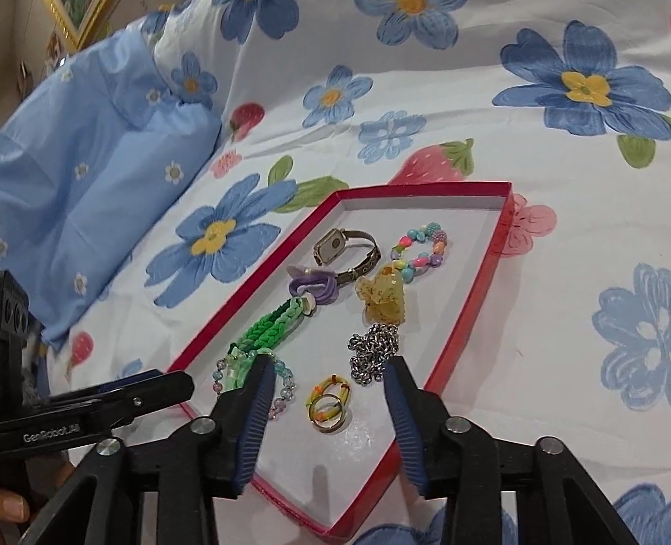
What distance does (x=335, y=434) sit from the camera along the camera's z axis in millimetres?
182

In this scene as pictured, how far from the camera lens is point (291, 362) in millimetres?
244

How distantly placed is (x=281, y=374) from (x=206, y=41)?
715 mm

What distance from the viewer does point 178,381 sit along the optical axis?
0.536 ft

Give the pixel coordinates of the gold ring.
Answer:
(327, 416)

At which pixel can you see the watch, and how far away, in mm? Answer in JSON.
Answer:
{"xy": [345, 251], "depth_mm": 322}

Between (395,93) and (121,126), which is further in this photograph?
(121,126)

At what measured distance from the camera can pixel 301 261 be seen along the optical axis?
34.0 cm

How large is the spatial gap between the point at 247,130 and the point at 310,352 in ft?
1.907

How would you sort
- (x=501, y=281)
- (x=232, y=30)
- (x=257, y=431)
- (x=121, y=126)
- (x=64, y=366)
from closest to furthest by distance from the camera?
(x=257, y=431) < (x=501, y=281) < (x=64, y=366) < (x=232, y=30) < (x=121, y=126)

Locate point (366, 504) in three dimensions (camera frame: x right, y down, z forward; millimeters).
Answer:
(16, 110, 127)

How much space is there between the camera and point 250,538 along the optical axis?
0.440ft

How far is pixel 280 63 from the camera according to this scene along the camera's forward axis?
1.768ft

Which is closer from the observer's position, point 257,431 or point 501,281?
point 257,431

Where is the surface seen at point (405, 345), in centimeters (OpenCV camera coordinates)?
(4.6, 4.8, 21.2)

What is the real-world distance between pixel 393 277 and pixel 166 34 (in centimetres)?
89.3

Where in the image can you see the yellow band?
[335,390]

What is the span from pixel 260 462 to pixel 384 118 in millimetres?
468

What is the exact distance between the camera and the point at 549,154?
0.881 feet

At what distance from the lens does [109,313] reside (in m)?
0.455
